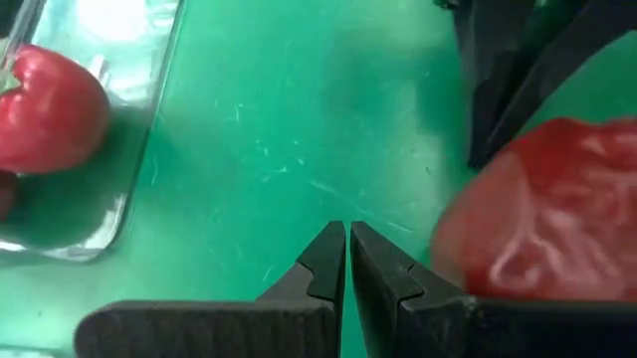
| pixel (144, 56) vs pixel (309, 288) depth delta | 16 centimetres |
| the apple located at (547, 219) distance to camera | 10 centimetres |
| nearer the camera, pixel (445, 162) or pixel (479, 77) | pixel (479, 77) |
